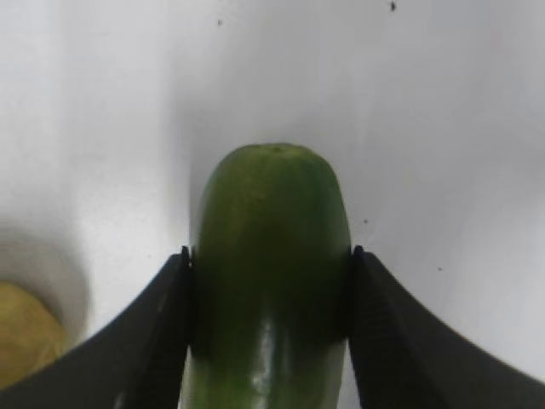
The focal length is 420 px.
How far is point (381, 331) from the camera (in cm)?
8.2
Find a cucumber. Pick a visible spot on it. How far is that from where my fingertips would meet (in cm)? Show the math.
Where the fingertips would meet: at (270, 276), depth ≈ 12.1 cm
Cucumber: at (271, 251), depth ≈ 9.7 cm
Forward = object depth - fingertip depth = 9.7 - 12.1 = -2.4 cm
Right of the fingertips ≈ 0.0 cm
Down from the fingertips ≈ -1.1 cm
Straight-line distance = √(forward² + right² + down²) = √((-2.4)² + 0.0² + (-1.1)²) = 2.6 cm
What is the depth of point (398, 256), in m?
0.140
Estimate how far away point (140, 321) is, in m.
0.081
